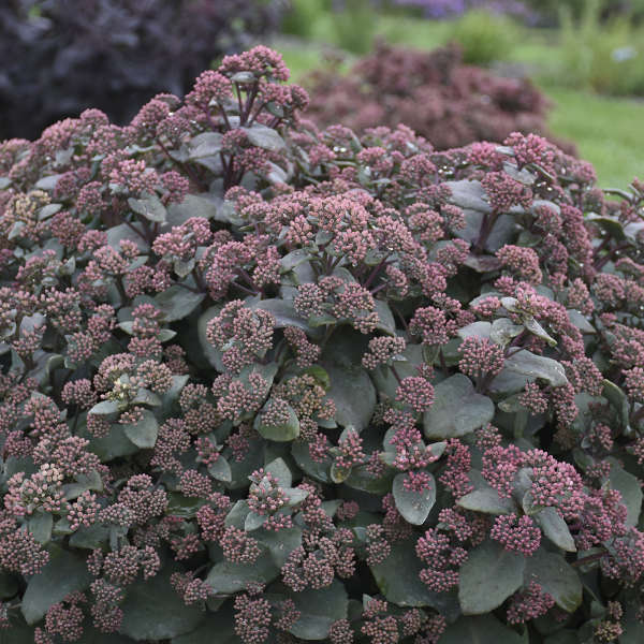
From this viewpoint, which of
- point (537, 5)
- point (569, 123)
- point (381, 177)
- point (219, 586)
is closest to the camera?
point (219, 586)

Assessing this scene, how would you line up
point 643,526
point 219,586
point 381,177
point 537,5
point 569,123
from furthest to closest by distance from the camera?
1. point 537,5
2. point 569,123
3. point 381,177
4. point 643,526
5. point 219,586

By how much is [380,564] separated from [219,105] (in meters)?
1.36

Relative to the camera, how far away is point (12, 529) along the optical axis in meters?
1.72

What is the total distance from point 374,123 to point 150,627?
4294 millimetres

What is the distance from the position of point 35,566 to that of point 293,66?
10.2 metres

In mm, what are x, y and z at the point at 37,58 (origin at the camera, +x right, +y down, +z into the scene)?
(-2217, -2050, 5895)

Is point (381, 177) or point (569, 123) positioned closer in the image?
point (381, 177)

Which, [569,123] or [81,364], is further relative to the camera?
[569,123]

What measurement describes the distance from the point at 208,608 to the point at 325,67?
5.88 m

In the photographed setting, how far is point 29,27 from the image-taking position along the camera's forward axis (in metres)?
5.95

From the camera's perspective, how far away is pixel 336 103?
19.0ft

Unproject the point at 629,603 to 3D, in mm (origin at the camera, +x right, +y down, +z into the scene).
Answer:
(790, 724, 1946)

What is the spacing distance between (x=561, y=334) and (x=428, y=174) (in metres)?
0.67

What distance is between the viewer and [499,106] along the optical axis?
637 centimetres

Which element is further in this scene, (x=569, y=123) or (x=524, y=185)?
(x=569, y=123)

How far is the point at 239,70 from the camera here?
2217 mm

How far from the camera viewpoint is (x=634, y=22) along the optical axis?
59.4ft

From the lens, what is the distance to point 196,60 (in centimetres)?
638

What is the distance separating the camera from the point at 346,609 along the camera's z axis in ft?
5.79

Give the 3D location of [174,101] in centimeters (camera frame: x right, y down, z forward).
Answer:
(-46, -69, 236)

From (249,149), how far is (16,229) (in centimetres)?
71

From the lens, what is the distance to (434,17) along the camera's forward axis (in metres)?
17.8
